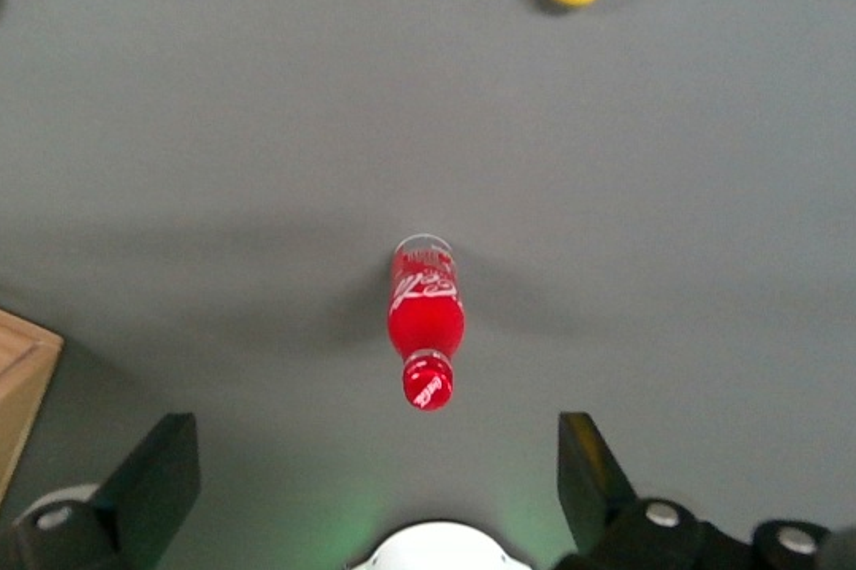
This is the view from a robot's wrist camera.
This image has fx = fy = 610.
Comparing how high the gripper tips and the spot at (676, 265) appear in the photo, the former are lower.
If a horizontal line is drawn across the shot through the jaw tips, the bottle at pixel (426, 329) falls above it.
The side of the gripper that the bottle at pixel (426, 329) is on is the right.
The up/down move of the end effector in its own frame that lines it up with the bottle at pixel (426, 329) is 1.6 in down.
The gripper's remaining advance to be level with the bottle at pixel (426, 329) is 8.0 in.
